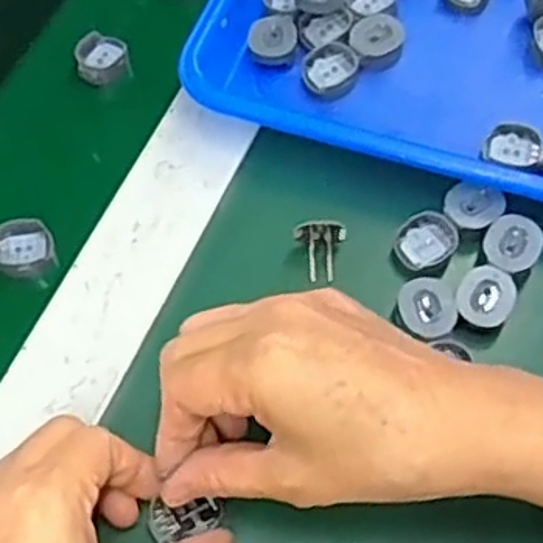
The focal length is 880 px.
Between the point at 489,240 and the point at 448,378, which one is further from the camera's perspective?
the point at 489,240

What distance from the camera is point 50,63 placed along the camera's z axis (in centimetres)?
48.9

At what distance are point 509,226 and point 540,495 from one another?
14.5 cm

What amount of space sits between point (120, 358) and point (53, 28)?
21.1 centimetres

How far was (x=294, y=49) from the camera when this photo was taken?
1.498ft

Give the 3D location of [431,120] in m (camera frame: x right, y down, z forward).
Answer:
(0.081, -0.076, 0.445)

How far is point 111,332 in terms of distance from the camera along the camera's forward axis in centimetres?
39.8

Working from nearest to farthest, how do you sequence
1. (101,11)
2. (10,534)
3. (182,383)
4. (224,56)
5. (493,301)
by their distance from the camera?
(10,534) < (182,383) < (493,301) < (224,56) < (101,11)

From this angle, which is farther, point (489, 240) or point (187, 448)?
point (489, 240)

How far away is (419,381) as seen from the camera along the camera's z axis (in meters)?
0.304

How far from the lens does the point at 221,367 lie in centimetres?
30.7

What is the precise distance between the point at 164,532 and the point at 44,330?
0.110 meters

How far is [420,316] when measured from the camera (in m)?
0.388

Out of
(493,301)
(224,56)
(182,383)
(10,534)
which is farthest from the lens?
(224,56)

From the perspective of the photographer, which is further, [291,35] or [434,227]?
[291,35]

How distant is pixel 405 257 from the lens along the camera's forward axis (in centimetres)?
40.9

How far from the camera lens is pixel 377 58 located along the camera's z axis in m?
0.458

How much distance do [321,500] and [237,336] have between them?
0.065 m

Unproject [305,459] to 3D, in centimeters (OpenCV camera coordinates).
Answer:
(1.2, 6.5, 30.3)

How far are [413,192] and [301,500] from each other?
17.1 centimetres

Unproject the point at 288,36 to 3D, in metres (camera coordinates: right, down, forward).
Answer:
(0.009, -0.122, 0.458)

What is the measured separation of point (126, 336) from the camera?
397 millimetres

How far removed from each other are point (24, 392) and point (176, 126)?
155 mm
